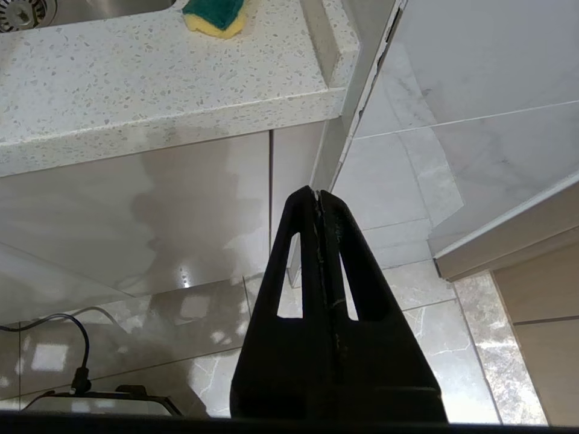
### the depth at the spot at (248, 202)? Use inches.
19.5 in

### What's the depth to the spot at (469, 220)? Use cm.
71.8 cm

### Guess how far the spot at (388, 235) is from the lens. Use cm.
70.6 cm

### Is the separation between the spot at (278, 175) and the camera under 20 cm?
no

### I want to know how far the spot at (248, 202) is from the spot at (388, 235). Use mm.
316 mm

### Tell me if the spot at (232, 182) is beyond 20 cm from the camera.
yes

